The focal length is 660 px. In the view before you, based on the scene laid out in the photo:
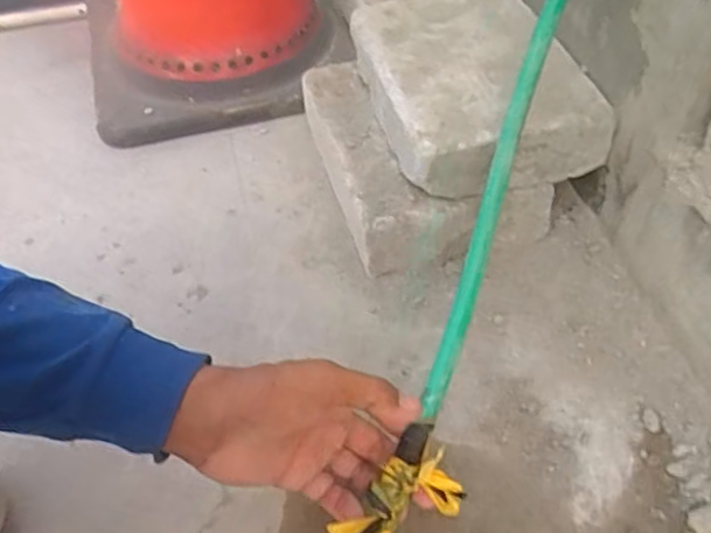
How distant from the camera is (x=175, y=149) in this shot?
809 mm

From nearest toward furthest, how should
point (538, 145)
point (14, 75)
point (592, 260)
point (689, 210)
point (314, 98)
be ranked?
point (689, 210) → point (538, 145) → point (592, 260) → point (314, 98) → point (14, 75)

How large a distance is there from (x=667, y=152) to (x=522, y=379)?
9.21 inches

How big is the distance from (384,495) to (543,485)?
6.77 inches

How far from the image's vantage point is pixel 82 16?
0.978 meters

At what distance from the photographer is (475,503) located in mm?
528

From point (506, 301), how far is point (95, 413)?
39.8 cm

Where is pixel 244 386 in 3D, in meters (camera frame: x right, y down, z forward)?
(-0.067, 0.073, 0.403)

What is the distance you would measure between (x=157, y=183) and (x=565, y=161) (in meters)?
0.460

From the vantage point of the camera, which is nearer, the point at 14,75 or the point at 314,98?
the point at 314,98

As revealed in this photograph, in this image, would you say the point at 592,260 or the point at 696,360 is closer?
the point at 696,360

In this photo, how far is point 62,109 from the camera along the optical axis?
0.875m

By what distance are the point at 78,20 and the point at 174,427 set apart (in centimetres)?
80.0

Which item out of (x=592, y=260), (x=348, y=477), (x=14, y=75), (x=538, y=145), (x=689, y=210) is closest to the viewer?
(x=348, y=477)

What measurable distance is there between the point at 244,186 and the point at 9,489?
1.260 feet

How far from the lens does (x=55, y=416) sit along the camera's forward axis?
0.405 m

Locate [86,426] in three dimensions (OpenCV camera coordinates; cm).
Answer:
(-16.3, 9.7, 40.8)

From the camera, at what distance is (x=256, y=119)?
849 mm

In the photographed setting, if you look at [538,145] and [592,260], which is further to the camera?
[592,260]

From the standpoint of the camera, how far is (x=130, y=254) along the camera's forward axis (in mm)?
710

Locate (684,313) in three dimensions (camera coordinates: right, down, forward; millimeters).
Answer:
(291, 41, 578)

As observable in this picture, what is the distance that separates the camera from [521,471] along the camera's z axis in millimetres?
546

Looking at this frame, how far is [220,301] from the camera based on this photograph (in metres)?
0.666
